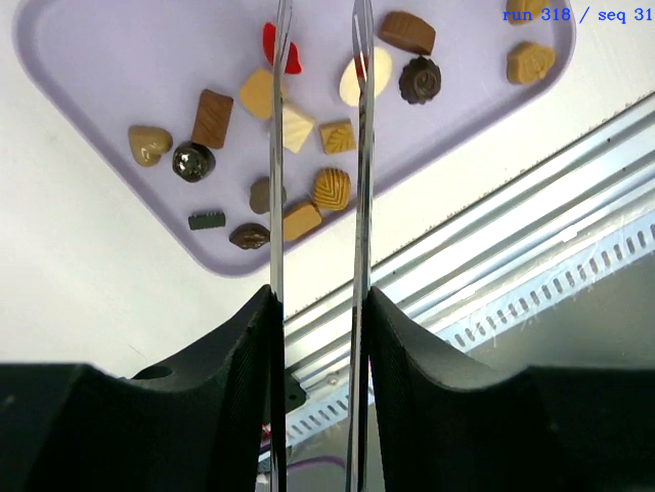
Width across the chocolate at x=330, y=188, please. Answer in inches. 1.1 inches
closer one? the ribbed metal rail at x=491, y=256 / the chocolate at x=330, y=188 The chocolate
